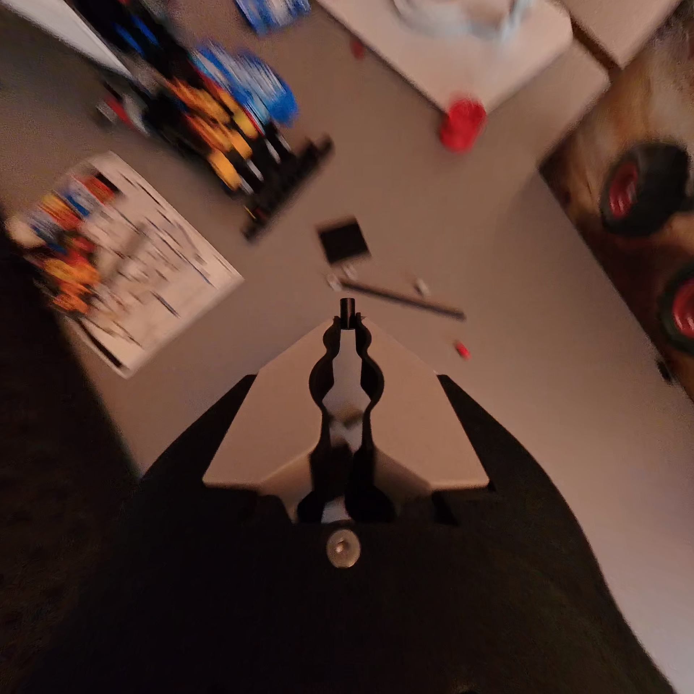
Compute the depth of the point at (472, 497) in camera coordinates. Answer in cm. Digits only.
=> 6.1
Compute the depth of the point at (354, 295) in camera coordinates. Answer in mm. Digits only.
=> 217
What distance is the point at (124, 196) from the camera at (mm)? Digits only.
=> 224
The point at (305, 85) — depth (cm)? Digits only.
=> 25.1
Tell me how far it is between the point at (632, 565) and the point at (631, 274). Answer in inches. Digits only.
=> 7.7
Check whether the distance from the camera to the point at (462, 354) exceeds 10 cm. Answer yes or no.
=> Yes
